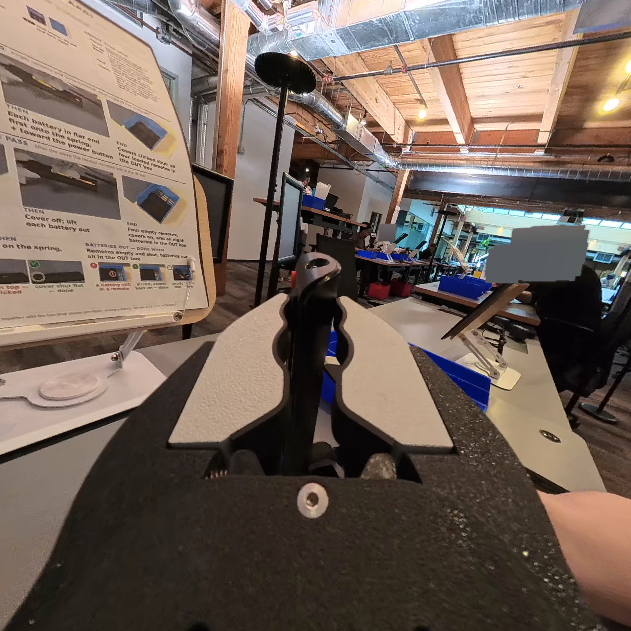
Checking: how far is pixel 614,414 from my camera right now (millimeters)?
2364 millimeters
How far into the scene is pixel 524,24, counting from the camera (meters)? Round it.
2.78 meters
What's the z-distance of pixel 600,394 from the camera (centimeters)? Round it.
274 centimeters
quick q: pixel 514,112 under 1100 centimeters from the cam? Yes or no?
yes
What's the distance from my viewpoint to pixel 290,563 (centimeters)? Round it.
4 centimeters
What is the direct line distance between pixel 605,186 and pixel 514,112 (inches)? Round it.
77 inches
